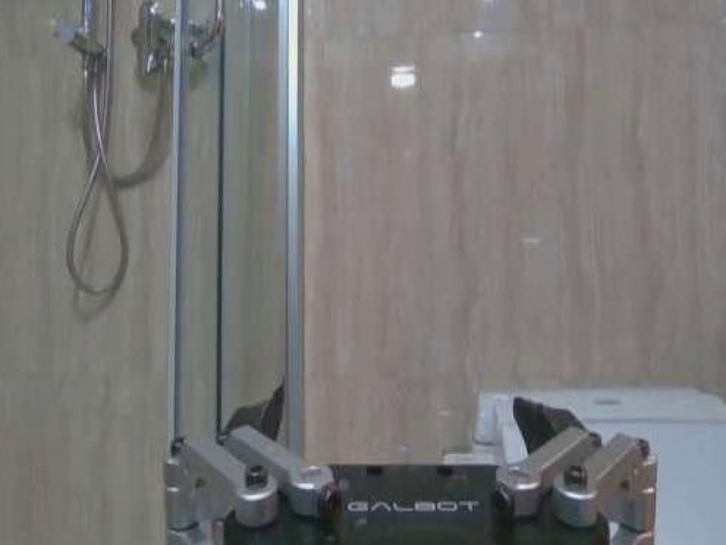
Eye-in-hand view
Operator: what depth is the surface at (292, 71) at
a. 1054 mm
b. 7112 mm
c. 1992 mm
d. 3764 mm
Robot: a.
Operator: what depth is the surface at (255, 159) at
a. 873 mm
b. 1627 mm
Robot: a.
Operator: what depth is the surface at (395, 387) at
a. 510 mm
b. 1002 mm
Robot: b.
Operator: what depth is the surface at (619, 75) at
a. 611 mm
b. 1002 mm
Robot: b.
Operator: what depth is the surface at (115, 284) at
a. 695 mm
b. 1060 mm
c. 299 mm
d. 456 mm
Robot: b.
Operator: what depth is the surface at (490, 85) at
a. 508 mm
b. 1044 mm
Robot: b.
